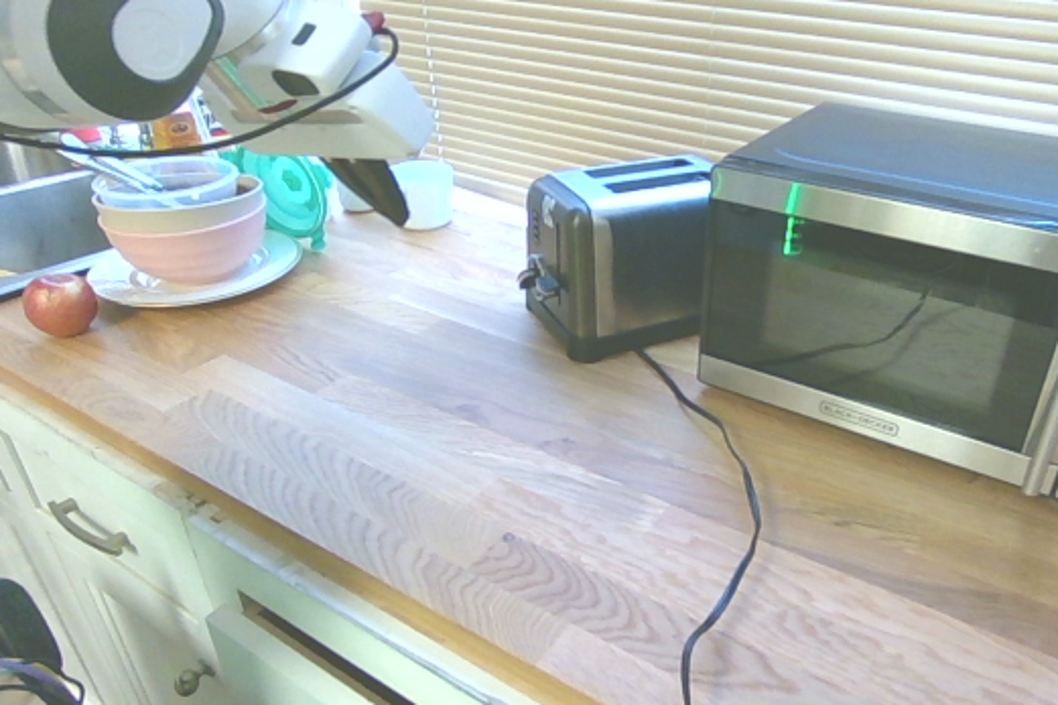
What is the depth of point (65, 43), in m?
0.433
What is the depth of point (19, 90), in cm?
46.4
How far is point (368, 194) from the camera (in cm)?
70.0
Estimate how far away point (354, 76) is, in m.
0.562
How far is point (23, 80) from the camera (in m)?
0.455
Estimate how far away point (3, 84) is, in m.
0.465
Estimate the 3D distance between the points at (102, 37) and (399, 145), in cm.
20.0
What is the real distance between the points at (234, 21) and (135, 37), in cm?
8.8
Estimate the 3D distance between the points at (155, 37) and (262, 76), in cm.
9.2
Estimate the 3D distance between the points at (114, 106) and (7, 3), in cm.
7.2
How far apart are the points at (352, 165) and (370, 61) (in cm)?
11.9
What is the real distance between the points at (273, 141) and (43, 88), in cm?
21.1
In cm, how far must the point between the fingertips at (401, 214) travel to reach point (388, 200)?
3.4
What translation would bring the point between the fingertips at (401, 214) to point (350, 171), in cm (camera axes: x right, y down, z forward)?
-2.6, -2.6, -6.1
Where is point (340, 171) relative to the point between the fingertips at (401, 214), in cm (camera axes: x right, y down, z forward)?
-3.6, -2.7, -5.5
